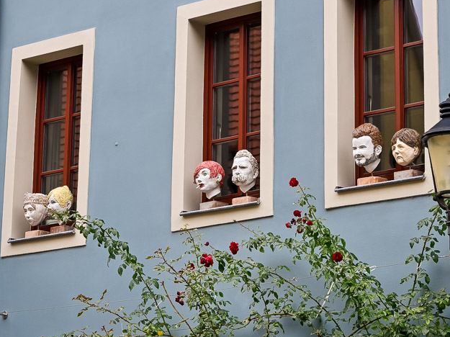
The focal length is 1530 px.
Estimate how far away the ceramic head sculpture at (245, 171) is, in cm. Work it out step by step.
Edges: (244, 149), (244, 194)
Real size ≈ 34.7 cm
Apparent size = 194 - 149 = 45 px
Depth = focal length × real size / apparent size = 1530 × 34.7 / 45 = 1179.8 cm
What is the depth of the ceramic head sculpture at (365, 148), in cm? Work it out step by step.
Edges: (371, 123), (368, 174)
Real size ≈ 36.7 cm
Apparent size = √((371 - 368)² + (174 - 123)²) = 51 px
Depth = focal length × real size / apparent size = 1530 × 36.7 / 51 = 1101.0 cm
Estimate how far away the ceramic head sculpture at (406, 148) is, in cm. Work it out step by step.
Edges: (406, 127), (406, 168)
Real size ≈ 28.4 cm
Apparent size = 168 - 127 = 41 px
Depth = focal length × real size / apparent size = 1530 × 28.4 / 41 = 1059.8 cm
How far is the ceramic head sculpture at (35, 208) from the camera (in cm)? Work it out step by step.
Edges: (32, 192), (32, 229)
Real size ≈ 31.3 cm
Apparent size = 229 - 192 = 37 px
Depth = focal length × real size / apparent size = 1530 × 31.3 / 37 = 1294.3 cm
